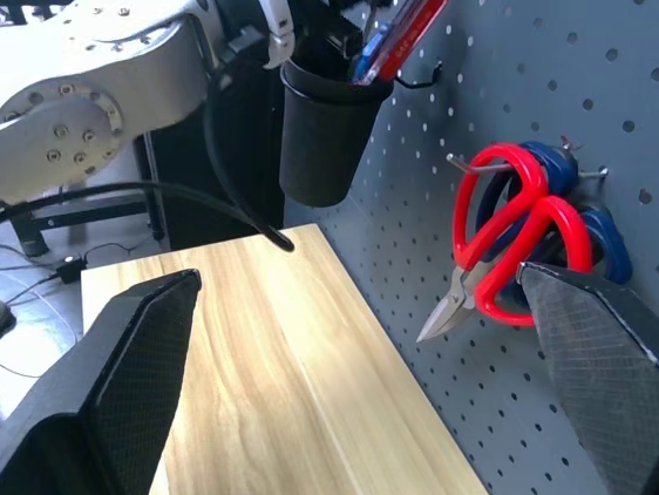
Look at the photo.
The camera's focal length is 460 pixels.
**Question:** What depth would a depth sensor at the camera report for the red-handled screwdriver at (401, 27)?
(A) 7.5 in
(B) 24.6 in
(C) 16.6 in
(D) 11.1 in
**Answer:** (D)

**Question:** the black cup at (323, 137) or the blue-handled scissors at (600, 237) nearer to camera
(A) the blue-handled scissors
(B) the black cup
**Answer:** (A)

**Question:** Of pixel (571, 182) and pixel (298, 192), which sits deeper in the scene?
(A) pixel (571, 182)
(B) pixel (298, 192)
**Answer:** (B)

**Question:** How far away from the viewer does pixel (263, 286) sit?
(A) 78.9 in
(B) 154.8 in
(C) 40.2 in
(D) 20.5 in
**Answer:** (D)

